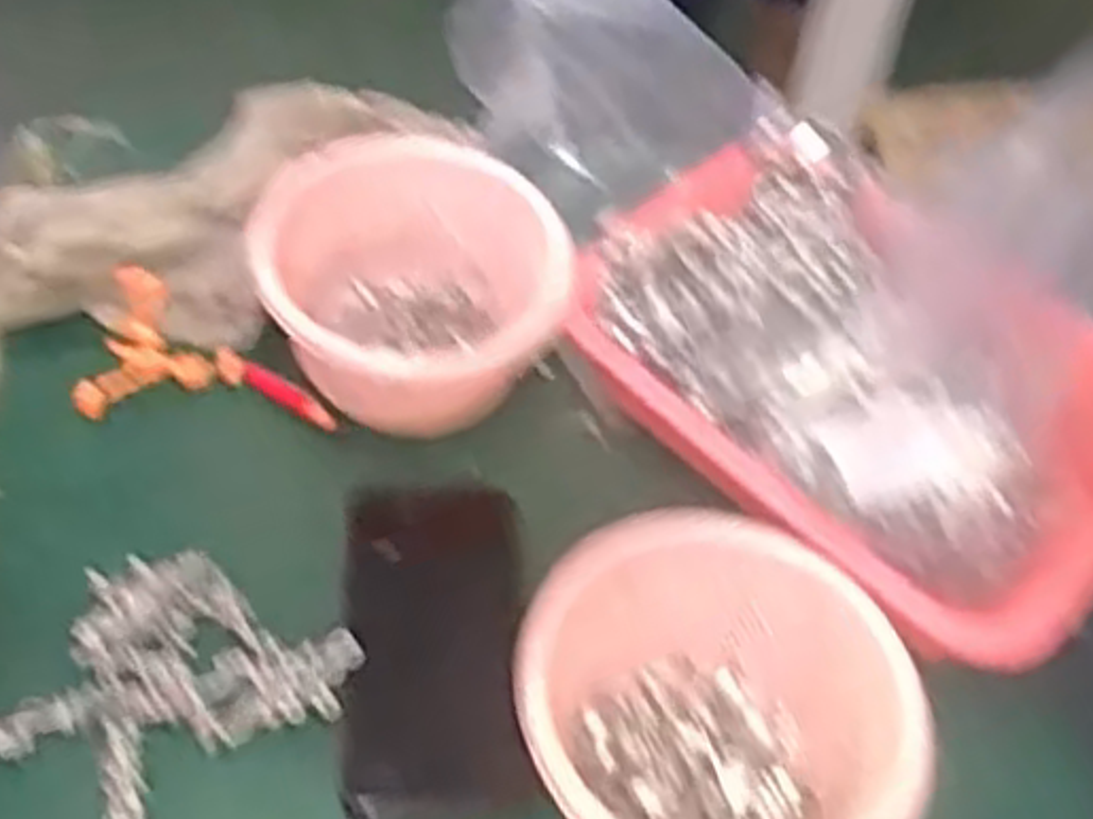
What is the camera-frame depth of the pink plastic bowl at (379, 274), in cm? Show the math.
Edges: (247, 265), (574, 265)
Physical size parallel to the image plane ~ 16.6 cm
Size in the image = 574 - 247 = 327 px
Focal length ~ 1370 px
Distance from the camera = focal length * physical size / size in the image = 1370 * 16.6 / 327 = 69.5 cm
